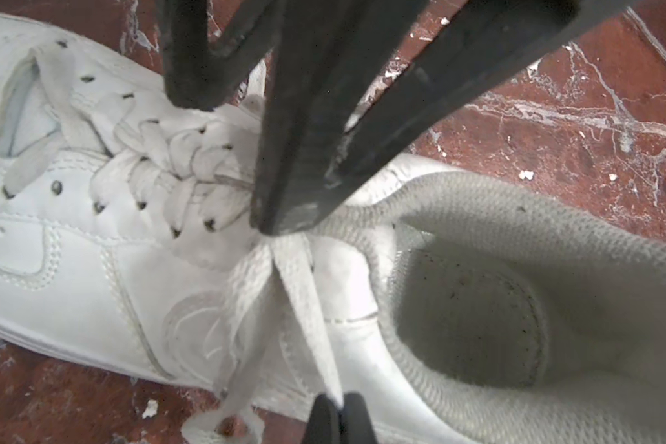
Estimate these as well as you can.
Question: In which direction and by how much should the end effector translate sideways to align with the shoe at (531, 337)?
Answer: 7.9 cm to the right or so.

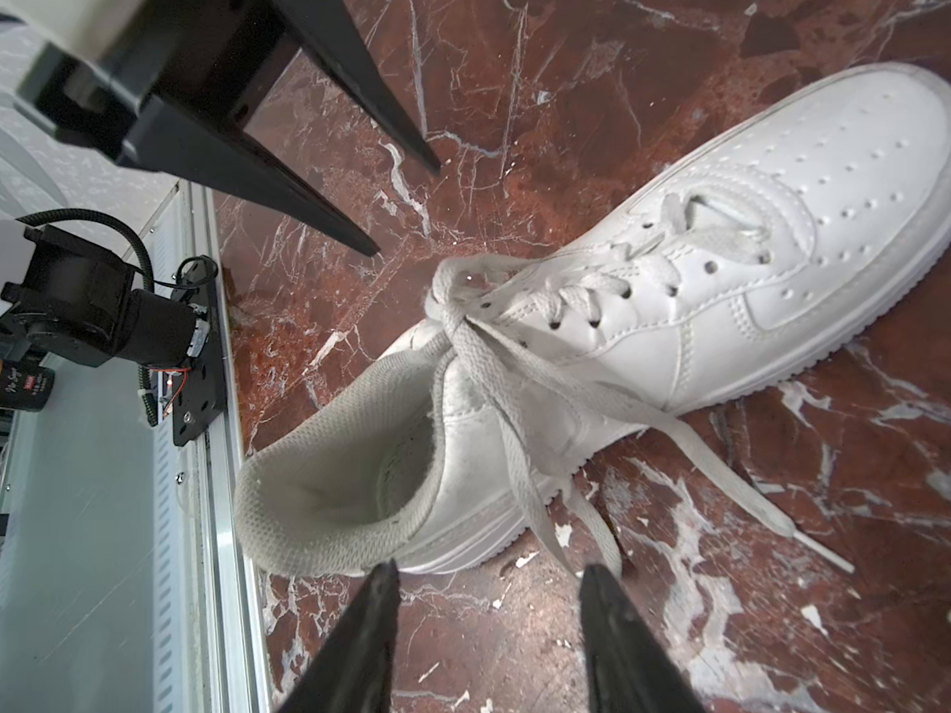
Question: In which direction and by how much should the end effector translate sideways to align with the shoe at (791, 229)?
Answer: 9.3 cm to the right or so.

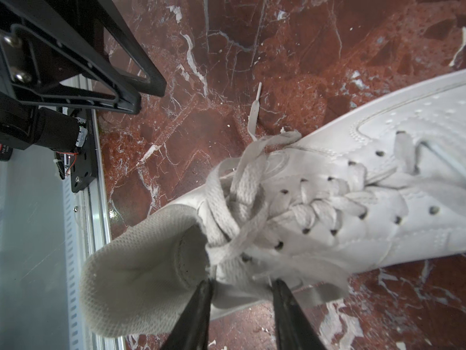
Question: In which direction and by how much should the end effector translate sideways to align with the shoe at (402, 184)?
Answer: 7.0 cm to the right or so.

